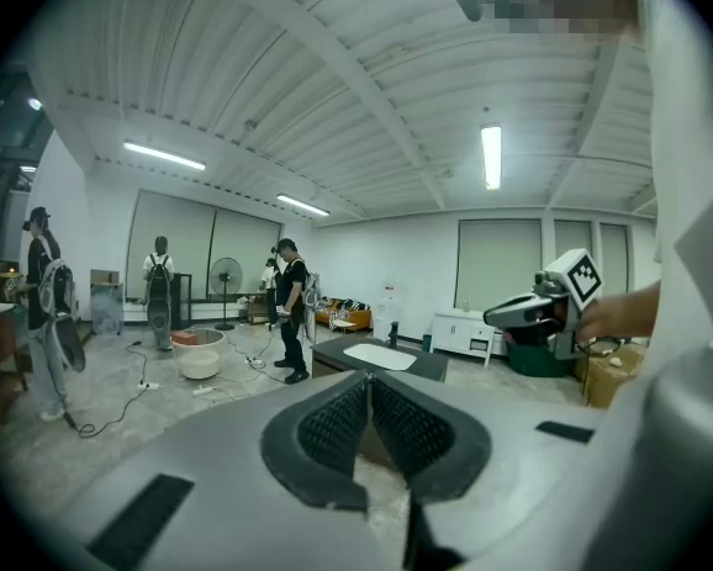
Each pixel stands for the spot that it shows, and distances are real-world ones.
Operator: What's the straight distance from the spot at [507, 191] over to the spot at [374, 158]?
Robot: It comes to 2.33 m.
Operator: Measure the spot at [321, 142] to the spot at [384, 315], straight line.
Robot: 3.25 m or so.
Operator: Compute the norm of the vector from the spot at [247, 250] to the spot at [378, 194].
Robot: Roughly 3.52 m.
